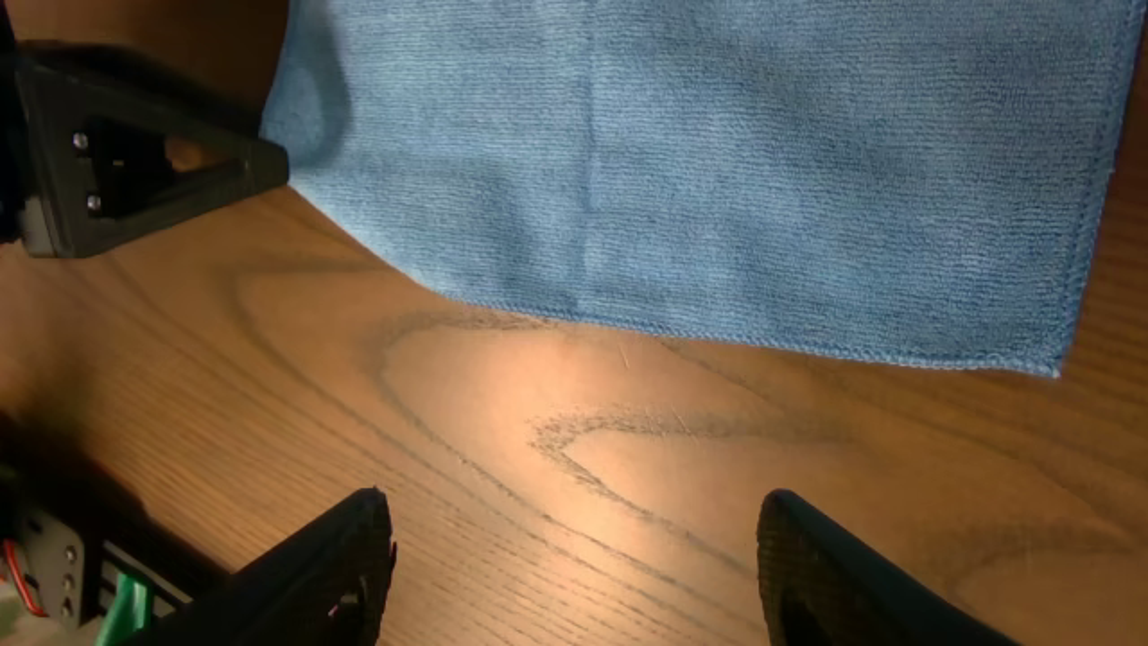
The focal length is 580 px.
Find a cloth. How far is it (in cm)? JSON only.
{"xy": [782, 173], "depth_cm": 19.0}
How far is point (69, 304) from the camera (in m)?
0.347
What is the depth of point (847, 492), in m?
0.197
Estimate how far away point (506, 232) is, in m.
0.230
